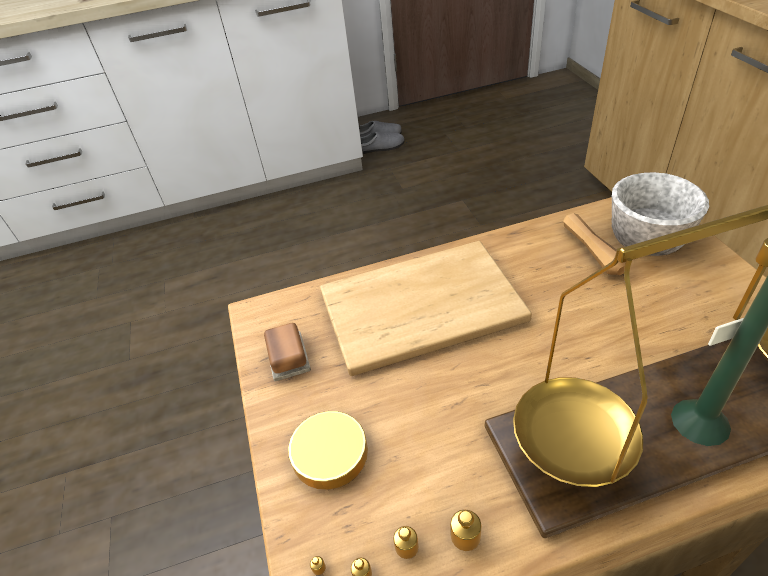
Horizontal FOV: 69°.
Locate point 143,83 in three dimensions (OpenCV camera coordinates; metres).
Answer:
(-0.892, -0.758, 2.070)

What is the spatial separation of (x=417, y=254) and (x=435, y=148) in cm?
197.2

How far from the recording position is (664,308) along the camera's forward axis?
76.0cm

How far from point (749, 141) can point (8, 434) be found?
2.387 meters

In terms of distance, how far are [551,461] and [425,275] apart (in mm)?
343

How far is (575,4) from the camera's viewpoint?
300.9 cm

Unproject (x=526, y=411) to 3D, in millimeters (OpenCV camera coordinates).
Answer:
(154, 133, 601)

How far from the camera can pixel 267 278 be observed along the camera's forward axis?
2172 mm

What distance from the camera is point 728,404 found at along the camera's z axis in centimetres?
63.0

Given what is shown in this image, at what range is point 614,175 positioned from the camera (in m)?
2.218

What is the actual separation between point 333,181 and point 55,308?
4.169 feet

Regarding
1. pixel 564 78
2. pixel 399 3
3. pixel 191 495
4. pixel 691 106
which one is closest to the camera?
pixel 191 495

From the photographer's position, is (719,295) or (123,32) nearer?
(719,295)

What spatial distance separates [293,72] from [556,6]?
1632 millimetres

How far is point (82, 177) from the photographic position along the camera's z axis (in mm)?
2229

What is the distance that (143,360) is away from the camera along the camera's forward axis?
1927 millimetres

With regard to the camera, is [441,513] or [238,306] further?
[238,306]

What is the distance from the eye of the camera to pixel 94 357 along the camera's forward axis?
1958mm

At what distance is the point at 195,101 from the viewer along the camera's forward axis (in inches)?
85.38

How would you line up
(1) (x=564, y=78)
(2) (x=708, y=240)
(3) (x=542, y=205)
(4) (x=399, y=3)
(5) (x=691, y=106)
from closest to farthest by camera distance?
(2) (x=708, y=240), (5) (x=691, y=106), (3) (x=542, y=205), (4) (x=399, y=3), (1) (x=564, y=78)

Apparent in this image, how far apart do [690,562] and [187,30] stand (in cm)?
211.7

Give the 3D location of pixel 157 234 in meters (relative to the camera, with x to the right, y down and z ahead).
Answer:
(-0.992, -0.234, 2.445)

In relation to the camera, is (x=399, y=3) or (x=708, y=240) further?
(x=399, y=3)
